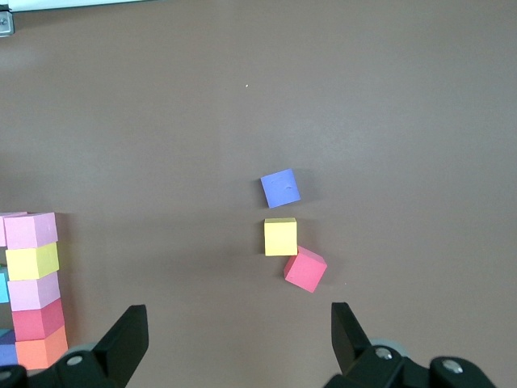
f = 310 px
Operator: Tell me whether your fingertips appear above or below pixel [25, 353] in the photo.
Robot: In the photo, the fingertips are above pixel [25, 353].
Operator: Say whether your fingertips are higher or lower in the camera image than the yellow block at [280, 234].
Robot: In the camera image, the fingertips appear lower than the yellow block at [280, 234].
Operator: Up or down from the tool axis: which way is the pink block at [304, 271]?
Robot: Shift down.
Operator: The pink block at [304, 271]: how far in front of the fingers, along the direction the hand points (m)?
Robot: Still 0.410 metres.
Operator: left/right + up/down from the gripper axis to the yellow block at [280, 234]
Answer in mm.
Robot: It's 52 millimetres right and 60 millimetres down.
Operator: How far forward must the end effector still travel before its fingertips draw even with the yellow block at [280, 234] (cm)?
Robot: Approximately 41.1 centimetres.
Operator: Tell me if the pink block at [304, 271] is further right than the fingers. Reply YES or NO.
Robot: YES
